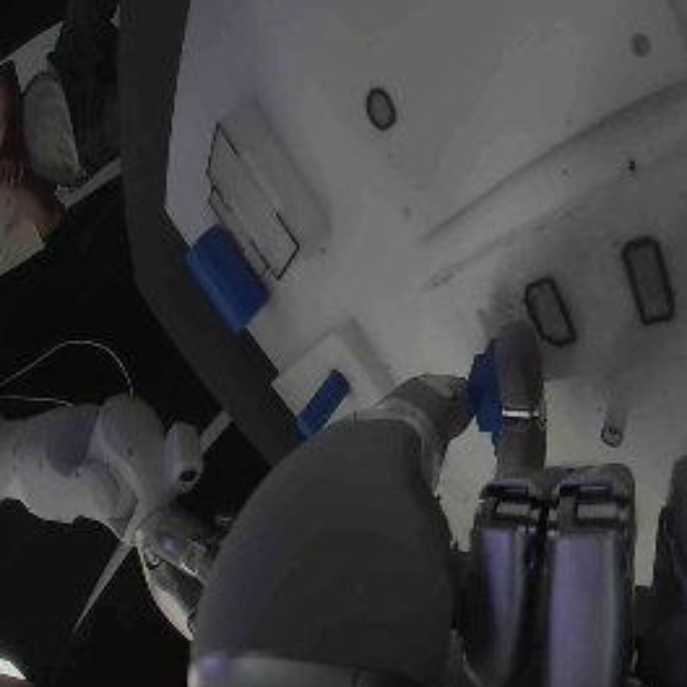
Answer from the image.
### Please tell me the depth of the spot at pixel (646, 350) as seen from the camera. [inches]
around 3.5 in

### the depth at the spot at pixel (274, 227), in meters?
around 0.187 m

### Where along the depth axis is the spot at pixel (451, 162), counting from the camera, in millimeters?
around 114 mm

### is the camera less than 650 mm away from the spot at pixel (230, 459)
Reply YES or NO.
NO

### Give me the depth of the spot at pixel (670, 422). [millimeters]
around 100 mm

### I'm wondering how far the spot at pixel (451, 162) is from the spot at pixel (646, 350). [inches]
around 3.3 in

